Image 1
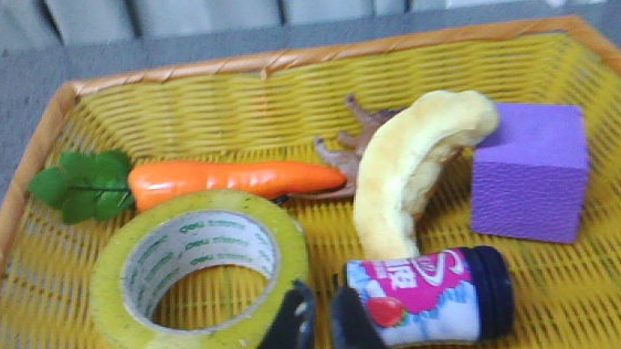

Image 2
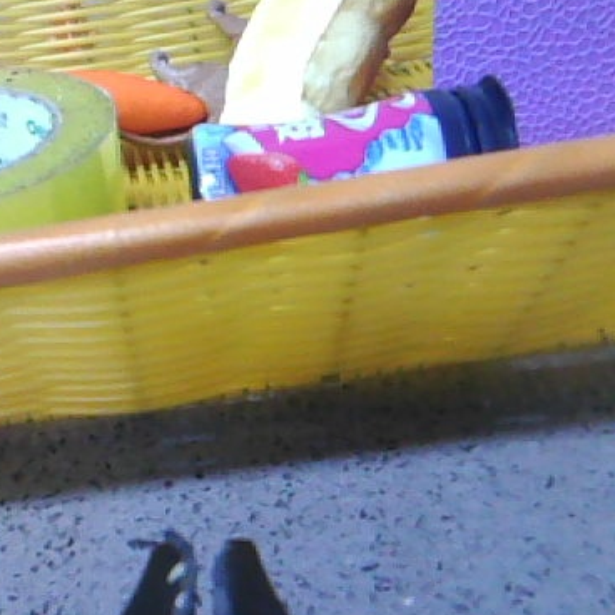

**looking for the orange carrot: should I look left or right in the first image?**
left

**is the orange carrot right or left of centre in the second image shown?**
left

